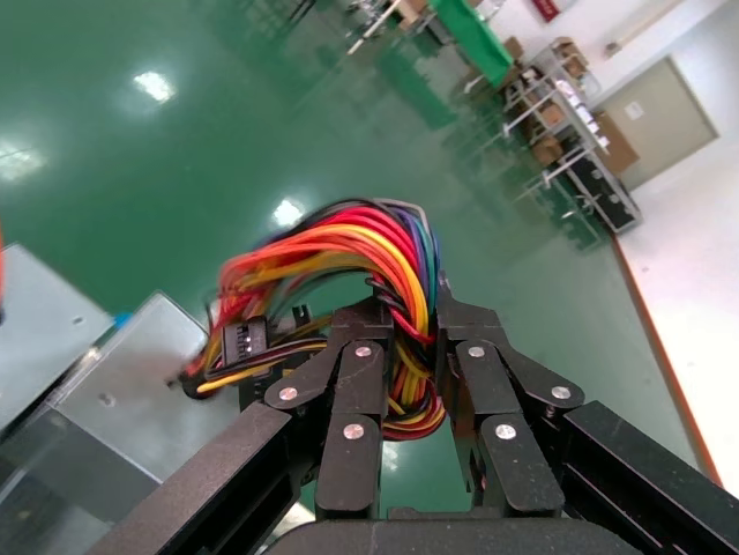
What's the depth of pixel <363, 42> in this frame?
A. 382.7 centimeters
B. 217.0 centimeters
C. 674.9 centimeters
A. 382.7 centimeters
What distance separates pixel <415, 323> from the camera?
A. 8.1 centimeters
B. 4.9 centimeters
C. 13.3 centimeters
C. 13.3 centimeters
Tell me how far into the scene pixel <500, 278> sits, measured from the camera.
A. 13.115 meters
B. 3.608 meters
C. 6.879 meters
B. 3.608 meters
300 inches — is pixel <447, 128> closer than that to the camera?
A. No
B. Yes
B. Yes
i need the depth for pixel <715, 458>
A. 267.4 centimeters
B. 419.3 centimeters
B. 419.3 centimeters
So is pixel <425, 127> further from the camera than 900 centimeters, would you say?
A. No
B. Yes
A. No
